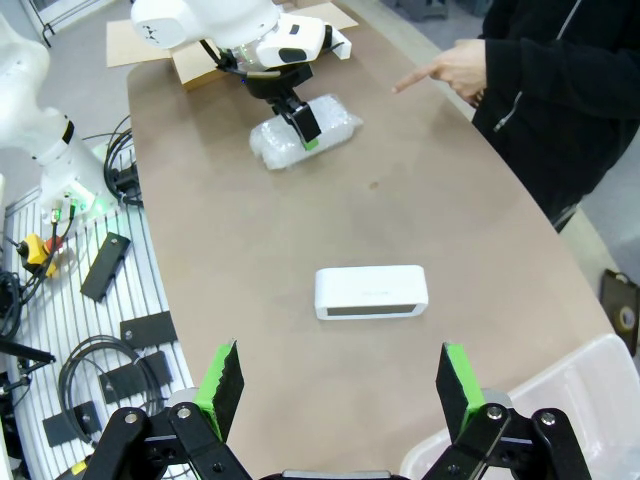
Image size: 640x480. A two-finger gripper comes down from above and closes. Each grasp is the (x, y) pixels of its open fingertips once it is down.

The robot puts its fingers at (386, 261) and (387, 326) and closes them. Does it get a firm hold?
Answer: Yes

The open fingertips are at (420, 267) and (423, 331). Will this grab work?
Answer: No

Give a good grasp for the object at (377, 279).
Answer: [[366, 261], [377, 328]]

